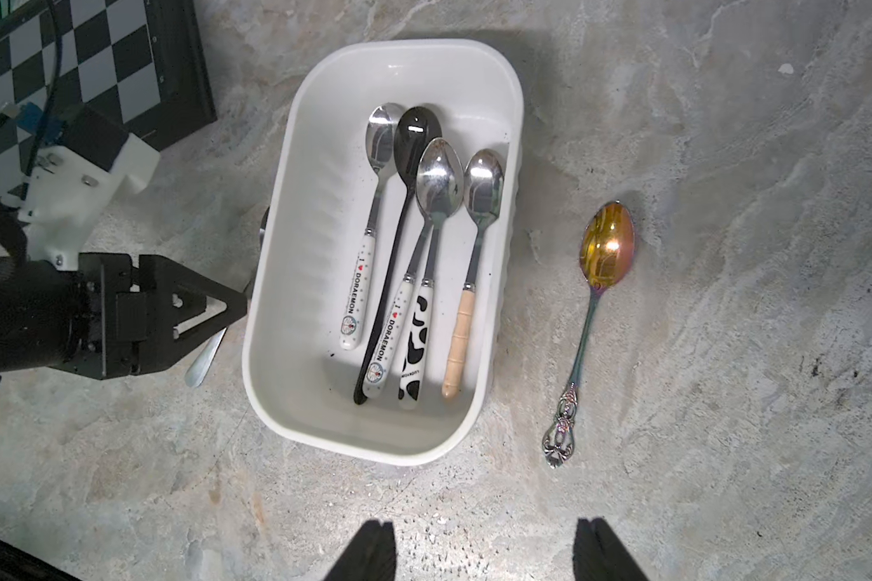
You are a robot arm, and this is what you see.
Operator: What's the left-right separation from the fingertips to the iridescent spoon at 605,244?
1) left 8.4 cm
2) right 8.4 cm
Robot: 2
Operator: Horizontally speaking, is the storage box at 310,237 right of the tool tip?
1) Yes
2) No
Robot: 2
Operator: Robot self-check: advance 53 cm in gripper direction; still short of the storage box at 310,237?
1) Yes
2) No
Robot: 2
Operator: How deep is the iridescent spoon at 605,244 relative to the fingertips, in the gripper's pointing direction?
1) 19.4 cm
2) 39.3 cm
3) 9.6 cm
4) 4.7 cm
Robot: 1
